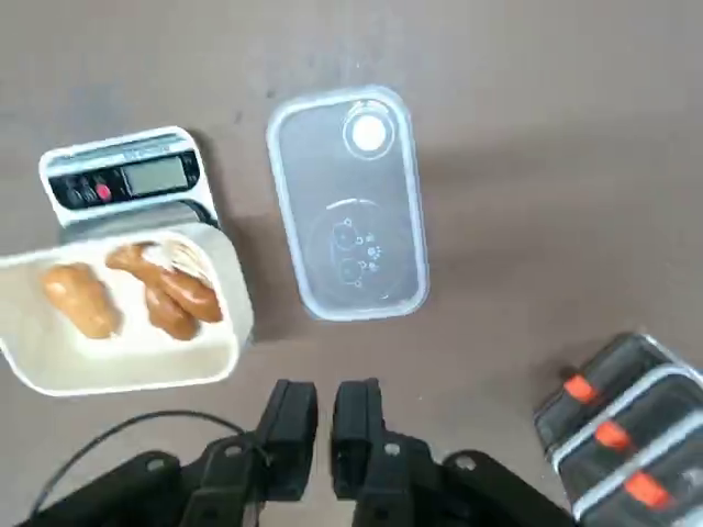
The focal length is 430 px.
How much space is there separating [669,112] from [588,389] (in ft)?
0.731

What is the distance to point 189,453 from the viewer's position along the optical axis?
0.478m

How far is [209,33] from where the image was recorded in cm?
32.1

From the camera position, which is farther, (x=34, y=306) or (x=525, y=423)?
(x=525, y=423)

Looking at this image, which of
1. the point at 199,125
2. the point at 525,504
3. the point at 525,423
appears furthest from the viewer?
the point at 525,423

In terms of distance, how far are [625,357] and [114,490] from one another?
386 millimetres

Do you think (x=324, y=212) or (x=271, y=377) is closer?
(x=324, y=212)

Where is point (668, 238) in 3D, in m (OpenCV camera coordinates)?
(0.248, -0.023, 0.334)

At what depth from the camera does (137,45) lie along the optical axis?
1.083 feet

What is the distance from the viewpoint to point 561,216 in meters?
0.338

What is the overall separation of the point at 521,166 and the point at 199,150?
9.96 inches

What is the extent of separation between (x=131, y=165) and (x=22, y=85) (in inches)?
4.56

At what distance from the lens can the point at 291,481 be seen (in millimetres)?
112

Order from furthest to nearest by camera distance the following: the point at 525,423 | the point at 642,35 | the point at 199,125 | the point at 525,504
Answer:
the point at 525,423 → the point at 199,125 → the point at 642,35 → the point at 525,504

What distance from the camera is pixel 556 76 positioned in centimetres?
30.3

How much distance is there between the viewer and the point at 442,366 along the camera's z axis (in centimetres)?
39.9

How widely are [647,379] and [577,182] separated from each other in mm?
159

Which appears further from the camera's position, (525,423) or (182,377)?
(525,423)

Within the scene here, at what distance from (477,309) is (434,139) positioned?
0.494 feet

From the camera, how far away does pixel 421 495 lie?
0.308ft

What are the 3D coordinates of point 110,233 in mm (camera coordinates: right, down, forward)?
(-208, -30, 359)

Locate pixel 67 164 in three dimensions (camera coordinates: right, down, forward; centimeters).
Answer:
(-24.2, -8.8, 35.4)

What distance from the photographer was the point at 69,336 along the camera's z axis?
375 mm
